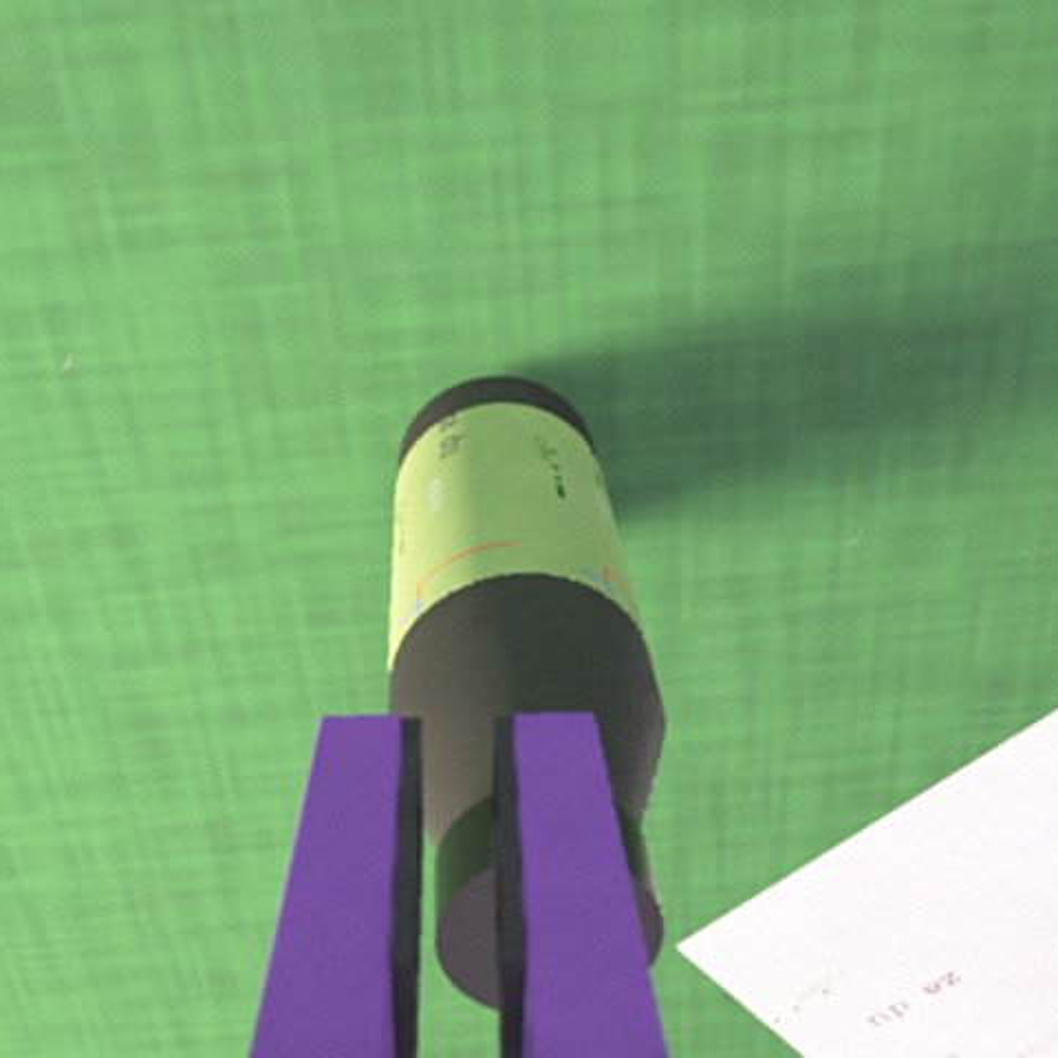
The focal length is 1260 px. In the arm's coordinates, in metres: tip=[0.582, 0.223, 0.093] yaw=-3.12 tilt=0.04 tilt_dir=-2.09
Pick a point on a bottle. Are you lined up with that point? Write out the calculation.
Bottle: pixel (512, 635)
Where the gripper would land: (441, 319)
Error right in the image ≈ 0.010 m
Error up in the image ≈ -0.014 m
Image right, in the arm's axes = (cos(yaw), sin(yaw)) = (cos(-3.12), sin(-3.12)) = (-1.000, -0.022)
Image up, in the arm's axes = (-sin(yaw), cos(yaw)) = (0.022, -1.000)
Move = error right × image right + error up × image up = 0.010 × (-1.000, -0.022) + (-0.014) × (0.022, -1.000) = (-0.010, 0.014) m
New position = tip + move = (0.582, 0.223) + (-0.010, 0.014) = (0.572, 0.237) m
Distance to move = √((-0.010)² + 0.014²) = 0.017 m
Lined up (within 0.02 m)? 0.017 < 0.02, so yes
